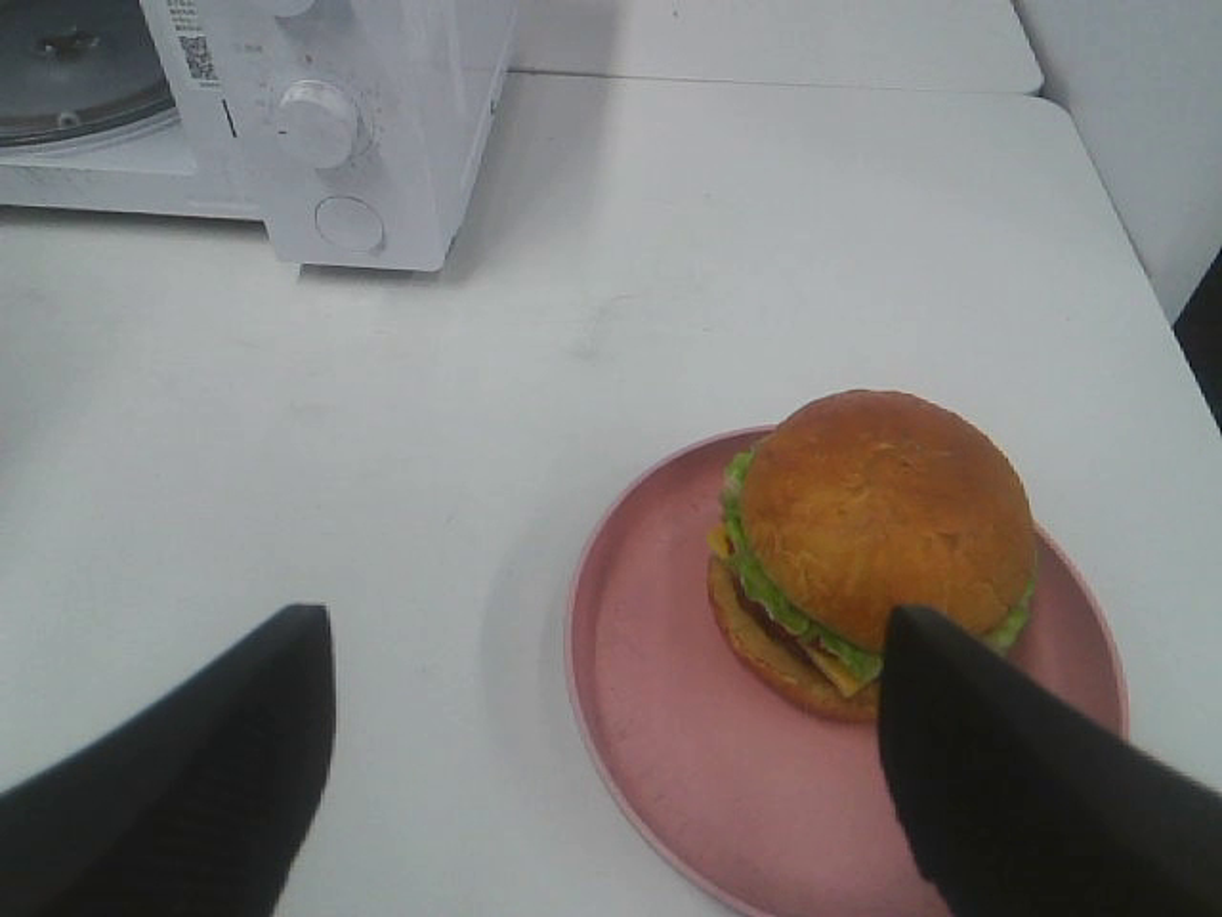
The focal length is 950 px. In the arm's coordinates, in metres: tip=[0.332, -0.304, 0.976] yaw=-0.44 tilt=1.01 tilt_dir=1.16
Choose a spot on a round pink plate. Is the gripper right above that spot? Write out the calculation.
Round pink plate: pixel (659, 709)
Going straight down, the gripper lands: below the picture
Gap right in the picture: about 0.013 m
Gap up in the picture: about 0.085 m
Picture right, in the arm's axes = (cos(yaw), sin(yaw)) = (cos(-0.44), sin(-0.44)) = (0.905, -0.426)
Picture up, in the arm's axes = (-sin(yaw), cos(yaw)) = (0.426, 0.905)
Move = gap right * picture right + gap up * picture up = 0.013 * (0.905, -0.426) + 0.085 * (0.426, 0.905) = (0.048, 0.071) m
Target = tip + move = (0.332, -0.304) + (0.048, 0.071) = (0.380, -0.233) m
Length of the move = sqrt(0.048^2 + 0.071^2) = 0.086 m
Lined up (within 0.02 m)? 0.086 >= 0.02, so no
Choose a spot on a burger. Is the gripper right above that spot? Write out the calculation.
Burger: pixel (877, 545)
Going straight down, the gripper lands: below the picture
Gap right in the picture: about 0.077 m
Gap up in the picture: about 0.096 m
Picture right, in the arm's axes = (cos(yaw), sin(yaw)) = (cos(-0.44), sin(-0.44)) = (0.905, -0.426)
Picture up, in the arm's axes = (-sin(yaw), cos(yaw)) = (0.426, 0.905)
Move = gap right * picture right + gap up * picture up = 0.077 * (0.905, -0.426) + 0.096 * (0.426, 0.905) = (0.111, 0.054) m
Target = tip + move = (0.332, -0.304) + (0.111, 0.054) = (0.443, -0.250) m
Length of the move = sqrt(0.111^2 + 0.054^2) = 0.123 m
Lined up (within 0.02 m)? 0.123 >= 0.02, so no
